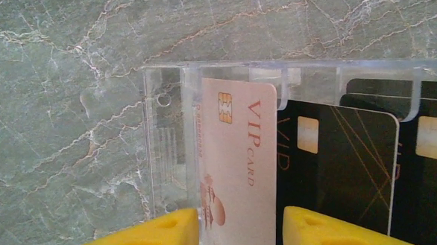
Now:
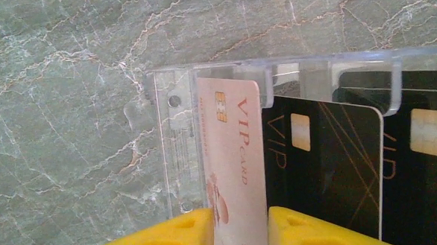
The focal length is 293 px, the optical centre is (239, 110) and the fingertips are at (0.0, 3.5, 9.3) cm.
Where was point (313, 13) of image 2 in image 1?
[278, 2]
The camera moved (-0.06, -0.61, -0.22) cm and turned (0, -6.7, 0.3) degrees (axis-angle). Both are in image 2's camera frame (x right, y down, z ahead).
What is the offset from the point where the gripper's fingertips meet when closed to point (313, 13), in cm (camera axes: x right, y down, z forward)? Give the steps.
Same point in image 1: (278, 2)
Lens distortion: small
Without the rotation = (278, 2) rotated by (0, 6.7, -0.3) degrees = (313, -1)
Shift in y = -1 − 13 = -14 px
Pixels from centre = -1 − 110 = -111 px
Depth = (focal length × move down − pixels from centre × move ahead) ÷ shift = (293 × (-0.61) − (-111) × (-0.22)) ÷ (-14) = (-178.73 − 24.42) ÷ (-14) = -203.15 ÷ (-14) = 14.5 cm
Right of the camera = (x − centre x) × depth ÷ focal length = (313 − 239) × 14.5 ÷ 293 = 3.7 cm
Down from the camera = (y − centre y) × depth ÷ focal length = (13 − 110) × 14.5 ÷ 293 = -4.8 cm
From the fingertips = (right, down, depth) − fingertips = (3.7, -4.8, 14.5) − (0.0, 3.5, 9.3) = (3.7, -8.3, 5.2) cm
Would the fingertips close on that exact spot? no
